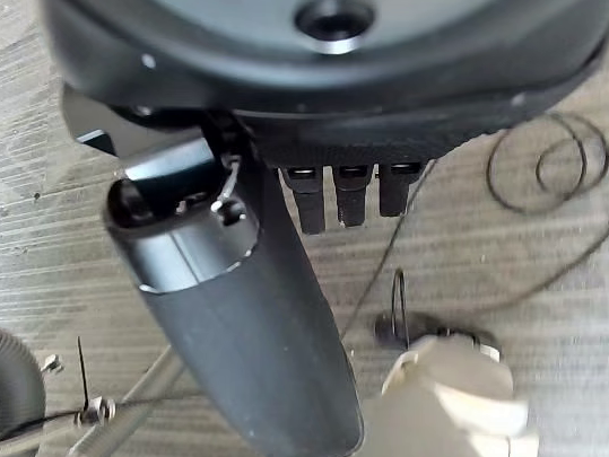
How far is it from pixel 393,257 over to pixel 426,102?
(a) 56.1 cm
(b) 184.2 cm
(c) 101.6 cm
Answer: (a) 56.1 cm
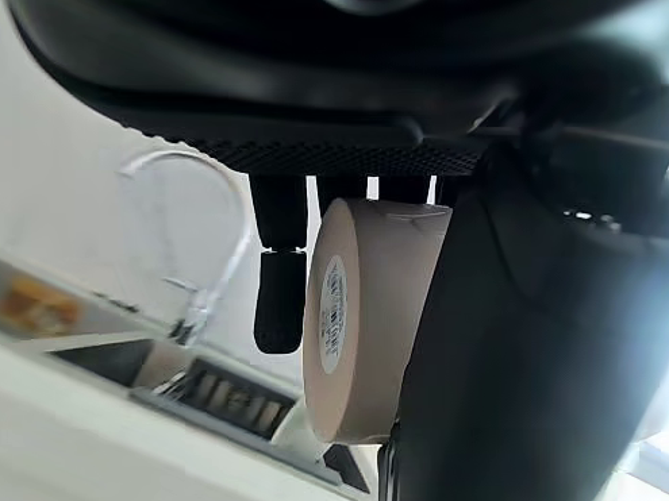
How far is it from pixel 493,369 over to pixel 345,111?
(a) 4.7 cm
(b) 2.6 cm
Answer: (a) 4.7 cm
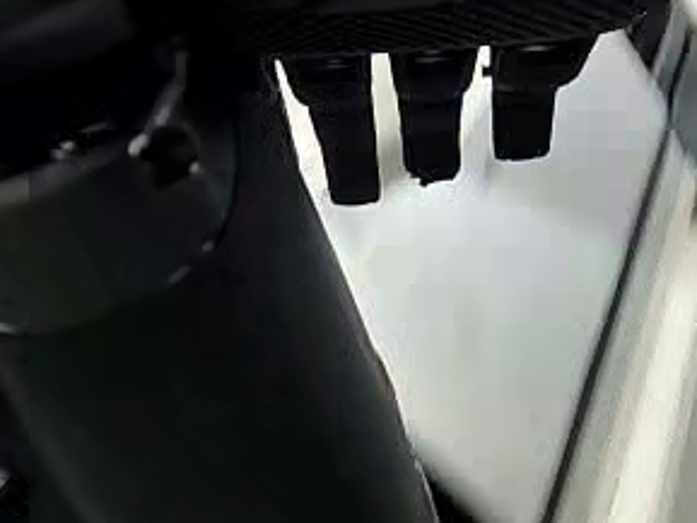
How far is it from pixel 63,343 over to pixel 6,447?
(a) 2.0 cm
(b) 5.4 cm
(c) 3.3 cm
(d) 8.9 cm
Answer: (d) 8.9 cm
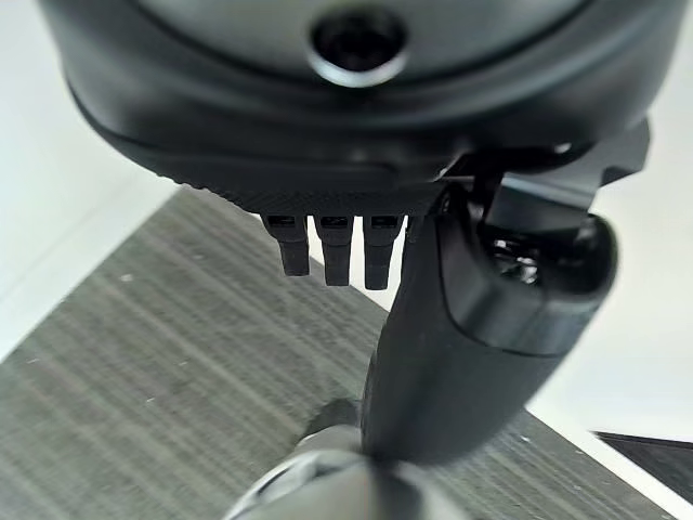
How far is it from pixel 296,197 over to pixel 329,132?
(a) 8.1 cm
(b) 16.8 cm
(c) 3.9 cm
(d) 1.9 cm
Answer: (c) 3.9 cm
